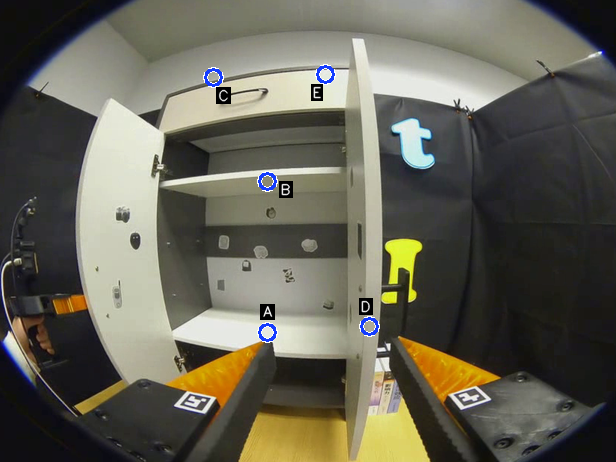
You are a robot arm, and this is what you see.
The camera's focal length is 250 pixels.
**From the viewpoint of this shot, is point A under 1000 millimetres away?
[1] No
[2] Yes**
[2] Yes

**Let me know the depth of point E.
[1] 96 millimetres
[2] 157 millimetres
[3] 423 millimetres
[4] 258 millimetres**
[3] 423 millimetres

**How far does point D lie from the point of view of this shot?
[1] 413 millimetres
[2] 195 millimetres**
[2] 195 millimetres

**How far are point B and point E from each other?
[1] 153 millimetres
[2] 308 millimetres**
[2] 308 millimetres

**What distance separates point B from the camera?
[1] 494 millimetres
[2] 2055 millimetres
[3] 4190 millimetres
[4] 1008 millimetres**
[1] 494 millimetres

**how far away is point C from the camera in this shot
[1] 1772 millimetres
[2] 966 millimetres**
[2] 966 millimetres

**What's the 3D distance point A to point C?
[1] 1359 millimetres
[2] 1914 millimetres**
[1] 1359 millimetres

